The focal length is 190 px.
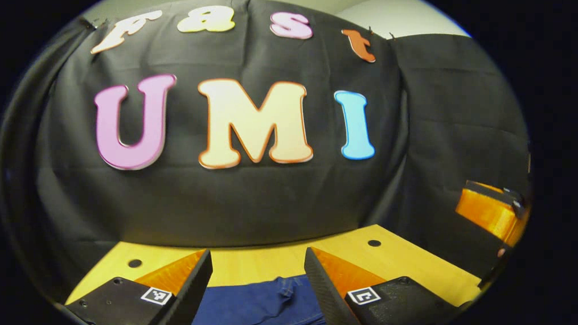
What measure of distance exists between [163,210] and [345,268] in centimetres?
53.3

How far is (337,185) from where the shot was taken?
0.634 metres

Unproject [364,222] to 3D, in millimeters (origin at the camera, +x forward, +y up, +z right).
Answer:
(737, -298, 353)

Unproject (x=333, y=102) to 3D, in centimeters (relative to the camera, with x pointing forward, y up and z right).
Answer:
(60.4, 24.0, 16.2)

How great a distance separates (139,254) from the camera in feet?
1.316

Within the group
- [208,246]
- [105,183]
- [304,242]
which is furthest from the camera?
[304,242]

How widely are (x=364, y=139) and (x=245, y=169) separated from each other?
44.9cm

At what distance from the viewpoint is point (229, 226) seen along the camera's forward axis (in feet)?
1.700

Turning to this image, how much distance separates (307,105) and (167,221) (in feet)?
2.017

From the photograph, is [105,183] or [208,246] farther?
[208,246]

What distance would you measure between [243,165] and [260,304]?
0.417 metres

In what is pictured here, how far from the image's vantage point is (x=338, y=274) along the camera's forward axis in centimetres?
8.7

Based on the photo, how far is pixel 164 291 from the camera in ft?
0.154

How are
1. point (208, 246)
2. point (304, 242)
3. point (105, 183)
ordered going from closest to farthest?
point (105, 183)
point (208, 246)
point (304, 242)

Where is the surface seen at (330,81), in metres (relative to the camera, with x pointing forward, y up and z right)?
(0.596, 0.333, 0.158)

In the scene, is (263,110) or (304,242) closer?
(263,110)

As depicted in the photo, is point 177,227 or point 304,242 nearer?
point 177,227

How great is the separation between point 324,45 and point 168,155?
0.728 m

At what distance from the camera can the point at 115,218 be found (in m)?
0.371

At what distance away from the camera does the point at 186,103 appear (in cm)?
42.7

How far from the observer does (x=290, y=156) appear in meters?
0.551

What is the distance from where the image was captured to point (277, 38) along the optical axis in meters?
0.544

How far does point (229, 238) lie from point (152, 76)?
65.2cm
